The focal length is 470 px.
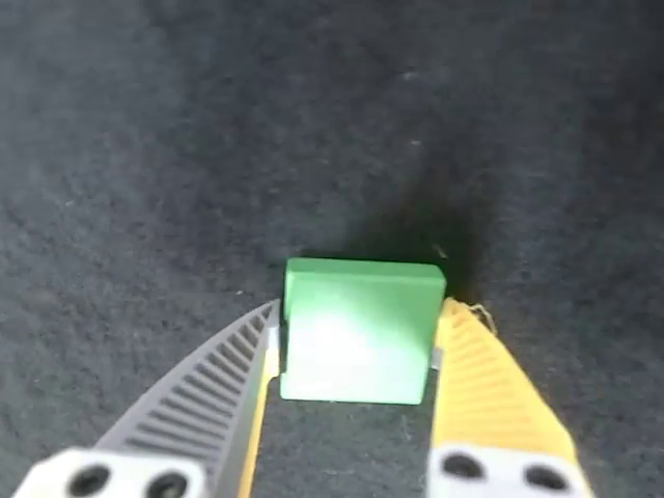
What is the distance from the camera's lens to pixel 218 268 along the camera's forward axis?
0.148 meters

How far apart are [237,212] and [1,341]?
0.353 feet

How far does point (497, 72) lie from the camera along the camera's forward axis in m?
0.113

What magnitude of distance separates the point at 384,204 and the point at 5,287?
13.3 centimetres

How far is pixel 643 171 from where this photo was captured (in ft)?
0.387

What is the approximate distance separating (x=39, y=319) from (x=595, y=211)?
0.181 m

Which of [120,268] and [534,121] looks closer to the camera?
[534,121]

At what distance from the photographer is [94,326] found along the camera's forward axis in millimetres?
165

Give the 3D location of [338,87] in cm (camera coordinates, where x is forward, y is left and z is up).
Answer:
(12.1, -0.2, 4.2)

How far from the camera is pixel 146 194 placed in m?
0.142

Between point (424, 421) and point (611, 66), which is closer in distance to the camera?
point (611, 66)

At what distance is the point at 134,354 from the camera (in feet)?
0.550

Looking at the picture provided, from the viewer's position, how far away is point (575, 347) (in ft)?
0.459

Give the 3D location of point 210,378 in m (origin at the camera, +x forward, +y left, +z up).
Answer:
(0.098, 0.025, -0.026)

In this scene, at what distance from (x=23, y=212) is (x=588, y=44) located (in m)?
0.166

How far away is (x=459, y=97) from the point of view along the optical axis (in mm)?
117

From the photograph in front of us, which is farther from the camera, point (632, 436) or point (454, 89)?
point (632, 436)

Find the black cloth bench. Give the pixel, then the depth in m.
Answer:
(312, 125), 0.126 m
